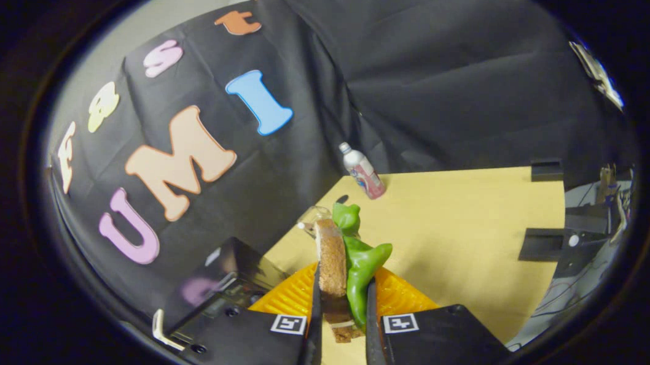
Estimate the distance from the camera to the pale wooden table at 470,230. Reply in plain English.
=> Its depth is about 11.0 in.
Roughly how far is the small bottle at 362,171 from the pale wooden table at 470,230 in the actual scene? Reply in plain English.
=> Approximately 13.0 in.
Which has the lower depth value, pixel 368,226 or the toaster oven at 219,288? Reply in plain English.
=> It looks like the toaster oven at 219,288 is nearer.
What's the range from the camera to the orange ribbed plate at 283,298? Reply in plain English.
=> I'd estimate 3.4 in.
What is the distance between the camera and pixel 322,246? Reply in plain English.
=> 4.7 in or so.
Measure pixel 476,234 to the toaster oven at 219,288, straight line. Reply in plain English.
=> That's roughly 16.5 in.
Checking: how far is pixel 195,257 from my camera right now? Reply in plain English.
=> Looks like 23.6 in.
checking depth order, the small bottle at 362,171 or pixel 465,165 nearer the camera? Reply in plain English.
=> Looks like the small bottle at 362,171.
